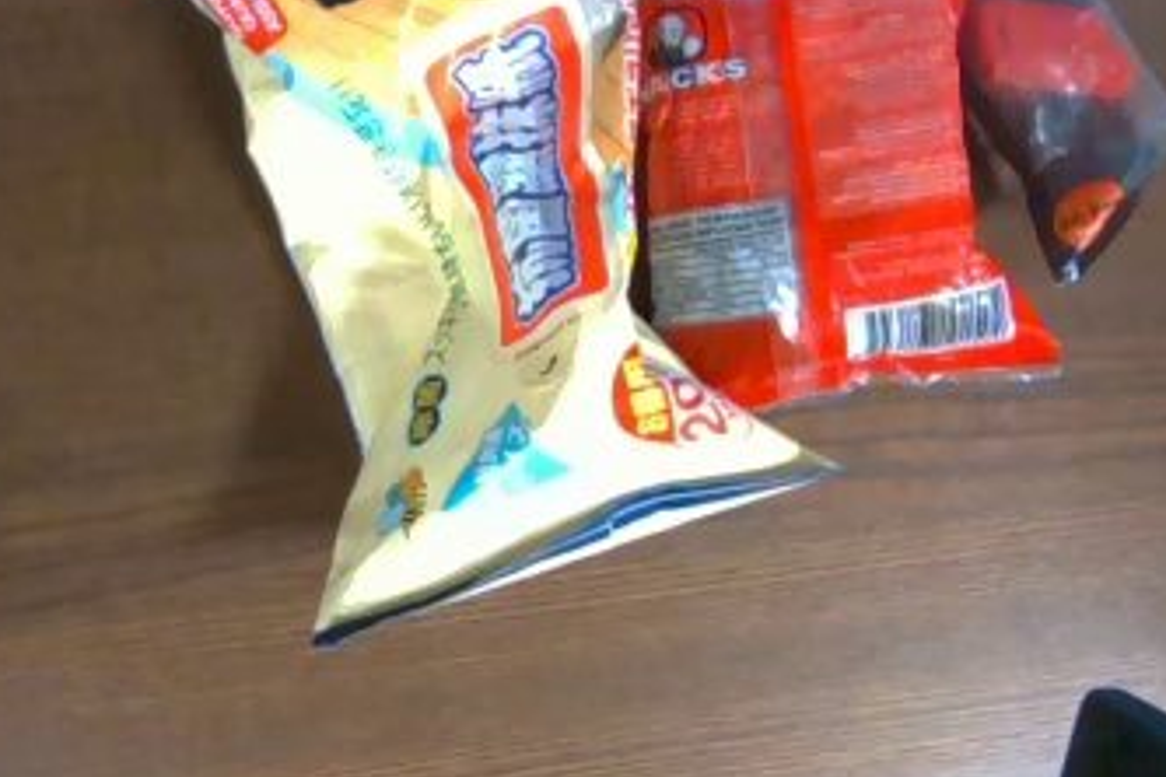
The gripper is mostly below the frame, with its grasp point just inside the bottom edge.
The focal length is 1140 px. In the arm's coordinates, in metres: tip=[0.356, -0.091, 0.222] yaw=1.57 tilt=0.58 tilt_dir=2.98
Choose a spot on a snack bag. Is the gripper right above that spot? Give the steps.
Snack bag: at (421, 8)
Where the gripper would land: (434, 582)
Offset right in the image ≈ -0.006 m
Offset up in the image ≈ 0.142 m
Image right, in the arm's axes = (cos(yaw), sin(yaw)) = (cos(1.57), sin(1.57)) = (0.001, 1.000)
Image up, in the arm's axes = (-sin(yaw), cos(yaw)) = (-1.000, 0.001)
Move = offset right · image right + offset up · image up = -0.006 · (0.001, 1.000) + 0.142 · (-1.000, 0.001) = (-0.142, -0.006) m
Target = tip + move = (0.356, -0.091) + (-0.142, -0.006) = (0.214, -0.097) m
Length of the move = √((-0.142)² + (-0.006)²) = 0.142 m
Lined up (within 0.02 m)? 0.142 ≥ 0.02, so no
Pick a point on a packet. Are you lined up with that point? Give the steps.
Packet: at (1076, 113)
Where the gripper would land: (434, 582)
Offset right in the image ≈ 0.185 m
Offset up in the image ≈ 0.132 m
Image right, in the arm's axes = (cos(yaw), sin(yaw)) = (cos(1.57), sin(1.57)) = (0.001, 1.000)
Image up, in the arm's axes = (-sin(yaw), cos(yaw)) = (-1.000, 0.001)
Move = offset right · image right + offset up · image up = 0.185 · (0.001, 1.000) + 0.132 · (-1.000, 0.001) = (-0.132, 0.185) m
Target = tip + move = (0.356, -0.091) + (-0.132, 0.185) = (0.224, 0.094) m
Length of the move = √((-0.132)² + 0.185²) = 0.227 m
Lined up (within 0.02 m)? 0.227 ≥ 0.02, so no
